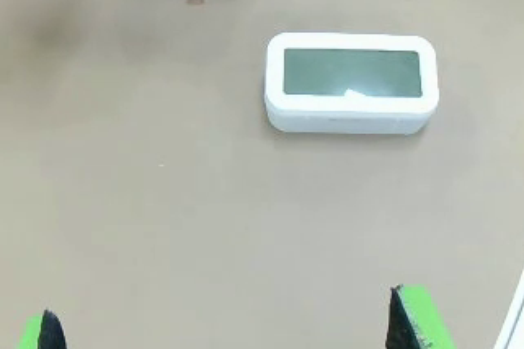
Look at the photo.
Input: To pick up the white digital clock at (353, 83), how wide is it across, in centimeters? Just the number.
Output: 7.8
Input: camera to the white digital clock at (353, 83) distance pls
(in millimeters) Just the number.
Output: 444
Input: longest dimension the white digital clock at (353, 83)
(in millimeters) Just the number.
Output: 136
